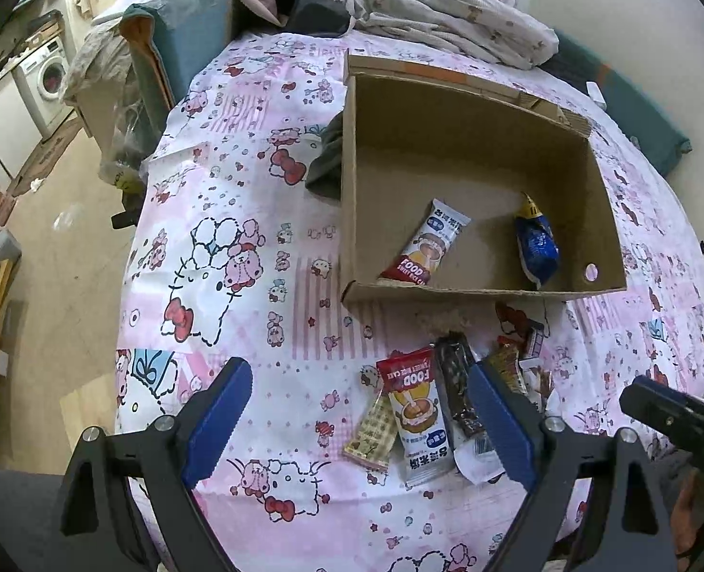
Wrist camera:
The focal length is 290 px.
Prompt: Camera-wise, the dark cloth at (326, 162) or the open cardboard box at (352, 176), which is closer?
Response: open cardboard box

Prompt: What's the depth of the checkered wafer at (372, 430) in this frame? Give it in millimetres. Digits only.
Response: 206

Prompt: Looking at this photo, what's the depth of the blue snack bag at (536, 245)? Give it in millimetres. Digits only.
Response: 255

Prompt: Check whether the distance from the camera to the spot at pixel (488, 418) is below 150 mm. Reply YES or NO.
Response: YES

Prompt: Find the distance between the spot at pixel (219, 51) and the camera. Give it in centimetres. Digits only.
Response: 50.0

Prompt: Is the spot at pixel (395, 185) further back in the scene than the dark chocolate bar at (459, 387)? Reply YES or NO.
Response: YES

